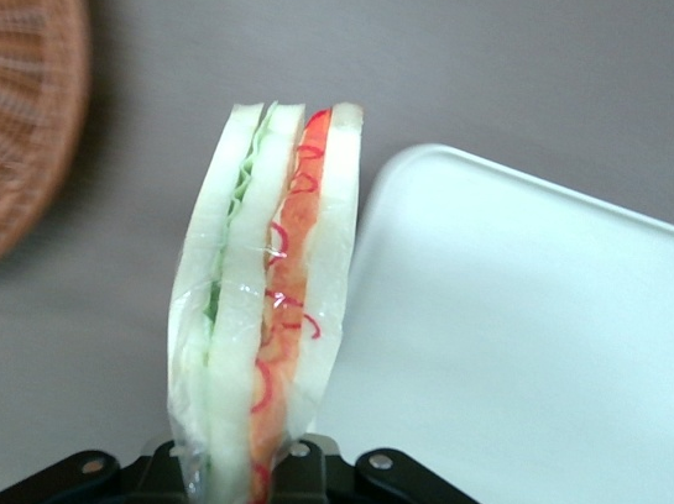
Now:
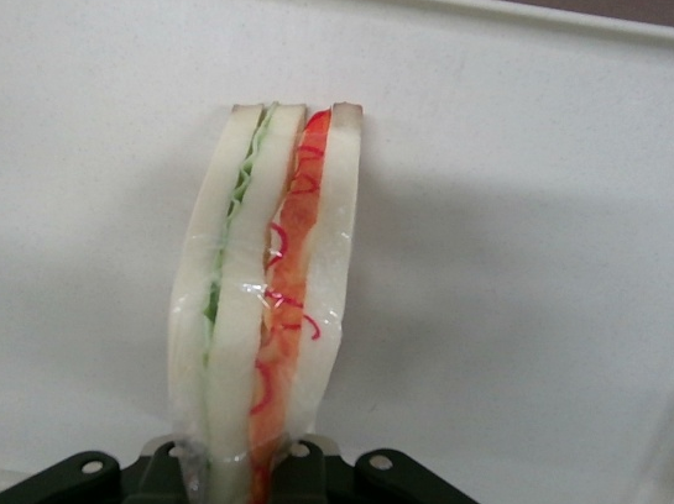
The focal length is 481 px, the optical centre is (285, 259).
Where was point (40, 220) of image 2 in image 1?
[436, 322]
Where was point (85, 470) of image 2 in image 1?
on the gripper
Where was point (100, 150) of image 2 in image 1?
[495, 288]
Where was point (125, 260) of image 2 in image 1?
[483, 356]
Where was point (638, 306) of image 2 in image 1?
out of view
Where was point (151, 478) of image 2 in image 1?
on the gripper
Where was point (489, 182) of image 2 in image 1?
out of view
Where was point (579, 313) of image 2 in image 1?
out of view
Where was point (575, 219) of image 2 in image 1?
out of view
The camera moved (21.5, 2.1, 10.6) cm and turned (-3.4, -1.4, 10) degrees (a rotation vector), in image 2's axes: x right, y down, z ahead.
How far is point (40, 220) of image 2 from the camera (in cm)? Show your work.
In image 1: (436, 322)
Lens distortion: small
With the camera's turn undone = (436, 322) rotated by (3.4, 1.4, -10) degrees = (454, 265)
Parallax in x = 454 - 40 = 414 px
Pixels from centre = 454 - 285 = 169 px
Depth = (focal length · move right - pixels from centre · move ahead) / parallax = (481 · 21.5 - 169 · 10.6) / 414 = (10341.5 - 1791.4) / 414 = 8550.1 / 414 = 20.7 cm
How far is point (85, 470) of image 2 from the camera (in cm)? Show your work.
In image 1: it moves with the camera, so can't triangulate
Depth ≈ 10.8 cm
